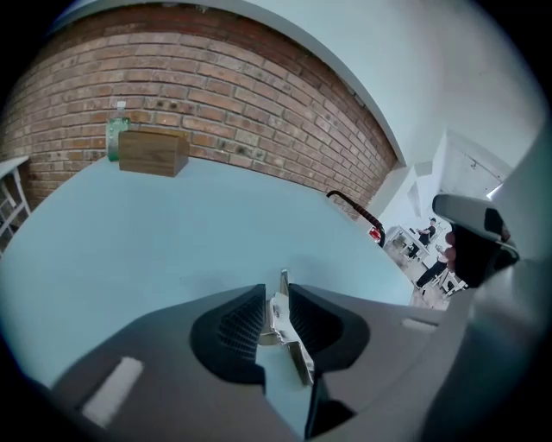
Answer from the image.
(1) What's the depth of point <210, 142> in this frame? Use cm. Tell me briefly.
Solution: About 49.0 cm.
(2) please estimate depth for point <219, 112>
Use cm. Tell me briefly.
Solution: Roughly 42.5 cm.
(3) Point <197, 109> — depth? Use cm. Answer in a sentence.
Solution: It's 38.0 cm away.
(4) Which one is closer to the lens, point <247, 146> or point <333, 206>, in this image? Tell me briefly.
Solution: Point <247, 146>, by the look of it.
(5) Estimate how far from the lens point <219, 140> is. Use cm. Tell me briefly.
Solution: 49.9 cm from the camera.
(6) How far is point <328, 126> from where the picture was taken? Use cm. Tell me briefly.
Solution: Approximately 62.7 cm.
